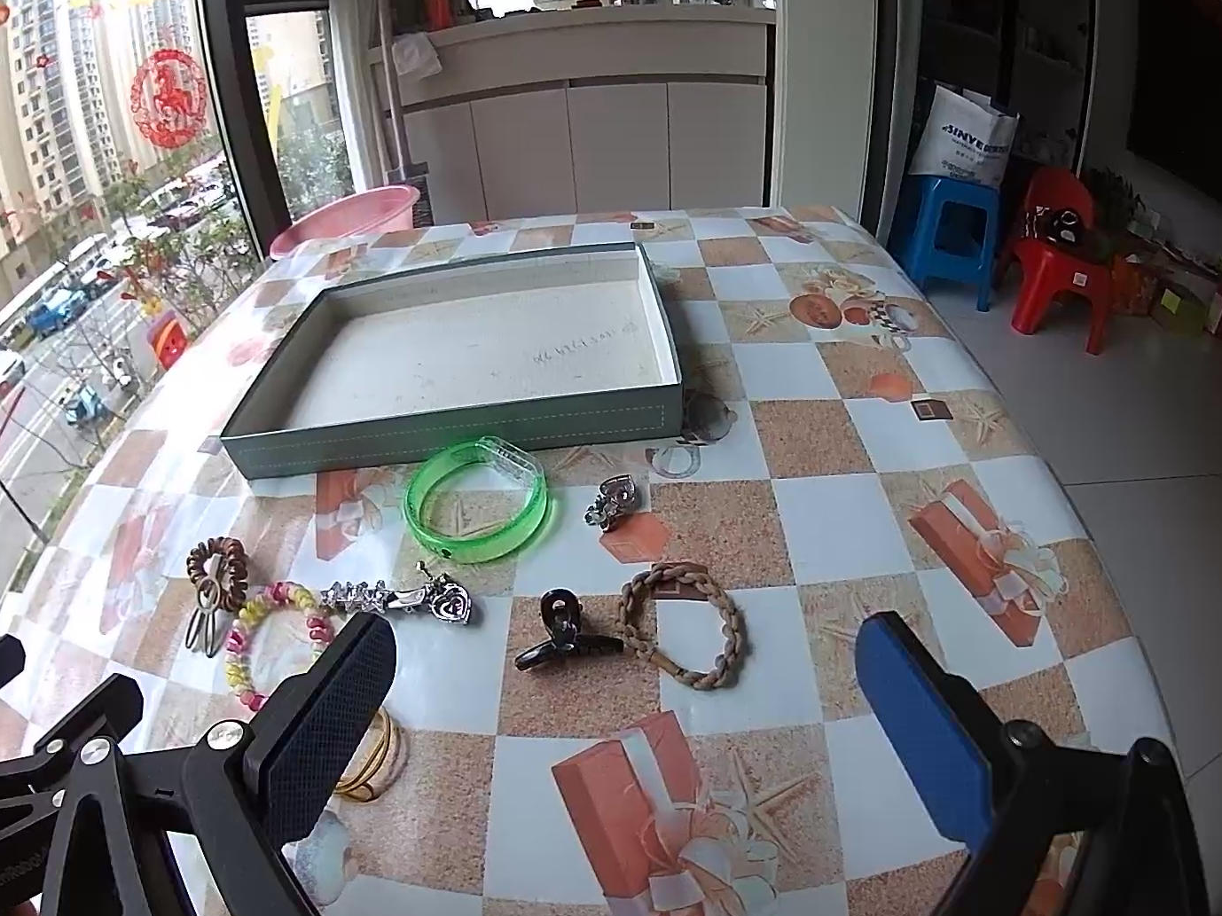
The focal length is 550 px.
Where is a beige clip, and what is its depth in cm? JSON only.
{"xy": [217, 567], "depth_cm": 22.7}
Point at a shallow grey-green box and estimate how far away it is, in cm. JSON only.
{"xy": [461, 434], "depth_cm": 29.1}
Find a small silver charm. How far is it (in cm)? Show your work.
Location: (612, 501)
Edge pixels: (586, 522), (637, 484)
Size in pixels = sqrt((637 - 586)**2 + (522 - 484)**2) = 64 px
Actual size ~ 3.3 cm
Distance from the camera = focal length * actual size / size in pixels = 550 * 3.3 / 64 = 28.4 cm
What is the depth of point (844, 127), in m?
1.206
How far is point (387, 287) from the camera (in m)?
0.432
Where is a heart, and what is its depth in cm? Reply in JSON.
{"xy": [408, 598], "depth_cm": 23.1}
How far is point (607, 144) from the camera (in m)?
1.409
